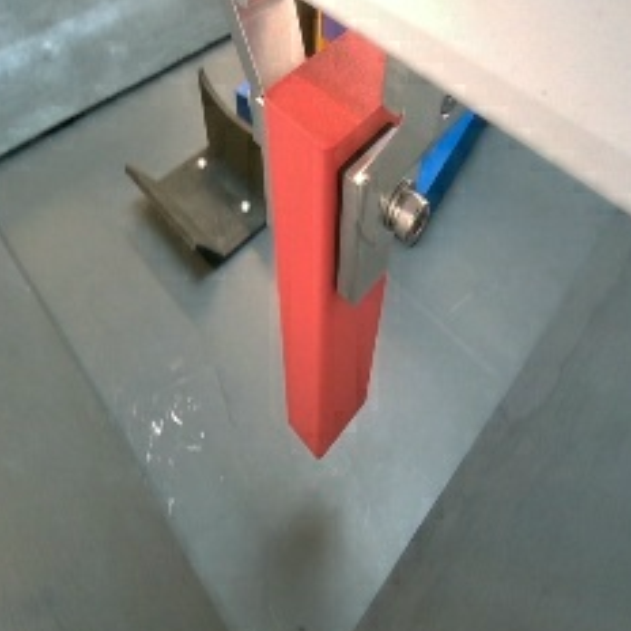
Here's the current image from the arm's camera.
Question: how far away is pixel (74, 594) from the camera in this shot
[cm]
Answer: 21.6 centimeters.

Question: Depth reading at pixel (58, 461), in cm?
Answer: 26.6 centimeters.

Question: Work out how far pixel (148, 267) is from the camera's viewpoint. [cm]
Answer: 40.7 centimeters.

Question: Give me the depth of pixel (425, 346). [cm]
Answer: 37.1 centimeters.

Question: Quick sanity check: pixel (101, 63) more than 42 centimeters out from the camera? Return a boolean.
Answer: True

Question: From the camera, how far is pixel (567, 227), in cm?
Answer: 44.7 centimeters.

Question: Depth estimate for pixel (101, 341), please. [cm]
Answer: 36.5 centimeters.

